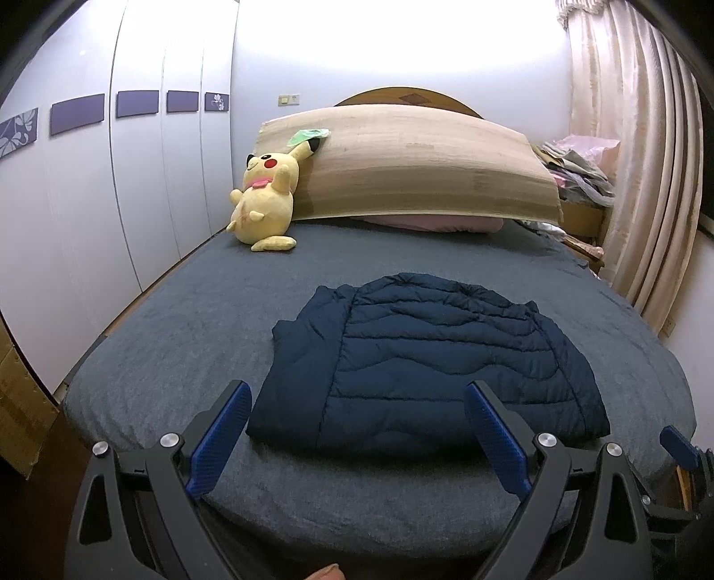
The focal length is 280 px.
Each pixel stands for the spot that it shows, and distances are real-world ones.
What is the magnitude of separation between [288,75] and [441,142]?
65.30 inches

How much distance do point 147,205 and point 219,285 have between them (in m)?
1.151

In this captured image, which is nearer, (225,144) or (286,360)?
(286,360)

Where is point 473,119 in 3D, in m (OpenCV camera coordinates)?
(0.480, -0.776, 0.873)

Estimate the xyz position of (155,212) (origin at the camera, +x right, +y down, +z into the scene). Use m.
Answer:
(-1.165, -0.535, 1.178)

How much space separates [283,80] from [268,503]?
243.0cm

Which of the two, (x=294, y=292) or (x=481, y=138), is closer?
(x=294, y=292)

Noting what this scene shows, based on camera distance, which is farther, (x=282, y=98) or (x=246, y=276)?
(x=282, y=98)

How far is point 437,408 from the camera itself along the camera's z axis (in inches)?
11.21

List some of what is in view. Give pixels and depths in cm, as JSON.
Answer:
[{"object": "grey bed", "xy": [188, 321], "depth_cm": 43.5}, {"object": "navy quilted puffer jacket", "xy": [429, 362], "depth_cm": 33.4}, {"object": "yellow plush toy", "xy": [266, 201], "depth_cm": 68.5}, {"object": "long tan bolster", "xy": [415, 174], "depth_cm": 81.4}]

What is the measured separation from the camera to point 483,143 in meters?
0.809

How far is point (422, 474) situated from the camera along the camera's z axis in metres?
0.254

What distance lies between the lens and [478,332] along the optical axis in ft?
1.201

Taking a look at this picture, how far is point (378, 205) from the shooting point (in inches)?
34.91

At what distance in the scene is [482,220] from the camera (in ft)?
2.989

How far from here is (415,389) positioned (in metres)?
0.307

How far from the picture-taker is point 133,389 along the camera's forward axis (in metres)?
0.297

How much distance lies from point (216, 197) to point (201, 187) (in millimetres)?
227
